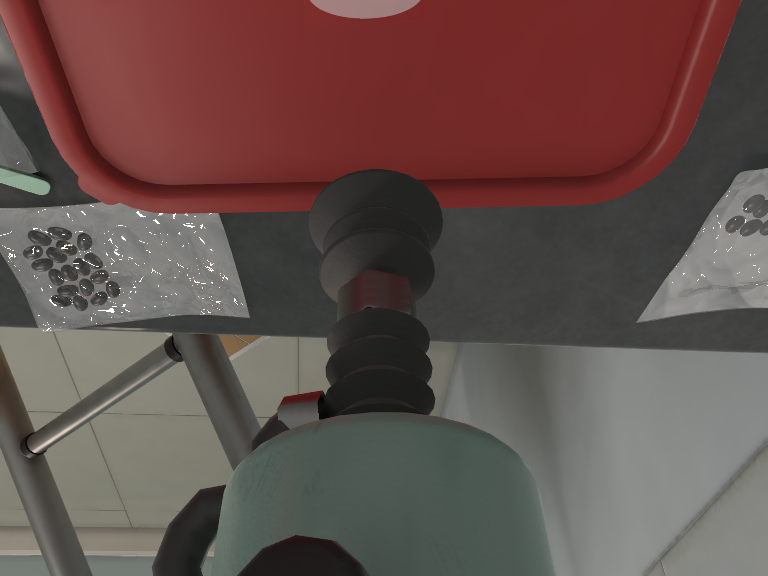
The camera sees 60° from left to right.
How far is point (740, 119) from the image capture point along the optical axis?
0.302m

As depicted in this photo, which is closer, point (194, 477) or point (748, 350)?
point (748, 350)

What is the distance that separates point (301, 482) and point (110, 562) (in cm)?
264.0

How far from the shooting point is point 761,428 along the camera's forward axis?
0.524 m

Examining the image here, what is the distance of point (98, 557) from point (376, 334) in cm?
264.0

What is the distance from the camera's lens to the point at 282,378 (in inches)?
71.40

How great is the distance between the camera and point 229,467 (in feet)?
7.020

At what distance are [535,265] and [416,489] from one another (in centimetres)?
31.1

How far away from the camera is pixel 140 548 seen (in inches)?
93.34

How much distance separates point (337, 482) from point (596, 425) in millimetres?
834

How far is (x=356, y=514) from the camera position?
64 millimetres

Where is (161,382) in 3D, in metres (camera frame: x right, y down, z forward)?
(-0.604, 0.257, 1.810)

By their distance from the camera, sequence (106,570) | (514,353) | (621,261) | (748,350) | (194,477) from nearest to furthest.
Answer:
(621,261) < (748,350) < (514,353) < (194,477) < (106,570)

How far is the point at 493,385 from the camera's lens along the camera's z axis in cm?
135.7

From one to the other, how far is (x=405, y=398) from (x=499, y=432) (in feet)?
4.112

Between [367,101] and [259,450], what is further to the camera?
[367,101]

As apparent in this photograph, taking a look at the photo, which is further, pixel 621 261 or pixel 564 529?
pixel 564 529

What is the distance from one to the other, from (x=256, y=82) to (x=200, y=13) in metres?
0.022

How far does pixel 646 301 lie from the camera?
388mm

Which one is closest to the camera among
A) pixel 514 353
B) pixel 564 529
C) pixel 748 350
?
pixel 748 350

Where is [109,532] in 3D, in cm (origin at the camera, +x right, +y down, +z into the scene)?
(-98.9, 88.1, 240.1)

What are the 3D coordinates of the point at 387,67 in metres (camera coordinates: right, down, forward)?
(0.001, -0.060, 0.181)

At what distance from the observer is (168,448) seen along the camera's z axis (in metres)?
2.048
